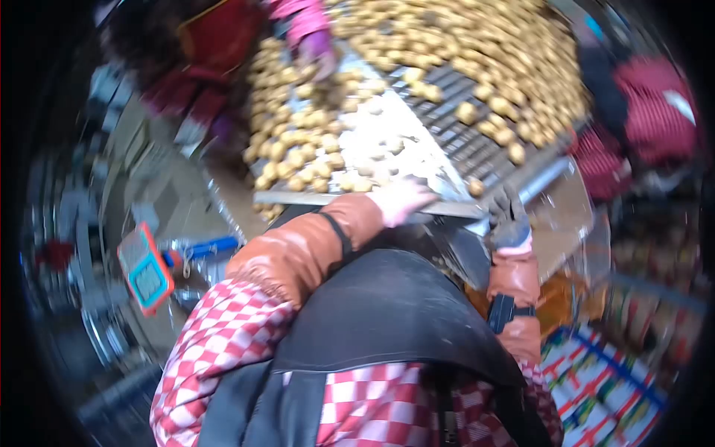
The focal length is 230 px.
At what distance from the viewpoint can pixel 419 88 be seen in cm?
50.6

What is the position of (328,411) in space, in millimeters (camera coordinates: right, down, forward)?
(-29, 121, 108)

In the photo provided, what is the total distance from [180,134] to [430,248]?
192.4cm

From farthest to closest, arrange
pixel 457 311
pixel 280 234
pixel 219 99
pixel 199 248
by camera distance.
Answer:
pixel 199 248 > pixel 219 99 > pixel 280 234 > pixel 457 311

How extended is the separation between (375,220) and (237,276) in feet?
0.88

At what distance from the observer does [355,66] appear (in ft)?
1.74

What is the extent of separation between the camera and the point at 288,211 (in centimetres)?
66.3

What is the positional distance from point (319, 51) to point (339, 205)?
0.34 metres

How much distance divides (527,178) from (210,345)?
0.69 metres

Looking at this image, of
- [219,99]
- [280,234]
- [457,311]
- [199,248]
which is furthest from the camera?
[199,248]

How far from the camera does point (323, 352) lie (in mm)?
151

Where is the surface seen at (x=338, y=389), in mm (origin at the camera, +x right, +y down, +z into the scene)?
(-23, 113, 124)

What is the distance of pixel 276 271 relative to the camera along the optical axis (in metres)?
0.25

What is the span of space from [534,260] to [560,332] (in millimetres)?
1645

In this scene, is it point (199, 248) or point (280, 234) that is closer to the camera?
point (280, 234)

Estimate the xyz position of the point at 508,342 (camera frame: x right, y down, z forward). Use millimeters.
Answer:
(231, 201, 300)

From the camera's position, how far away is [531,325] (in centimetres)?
31.4

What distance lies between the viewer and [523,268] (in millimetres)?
347

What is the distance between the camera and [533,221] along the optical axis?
2.336 feet

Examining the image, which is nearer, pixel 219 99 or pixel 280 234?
pixel 280 234

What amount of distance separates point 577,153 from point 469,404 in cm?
92.0

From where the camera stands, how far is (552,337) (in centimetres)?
118.3
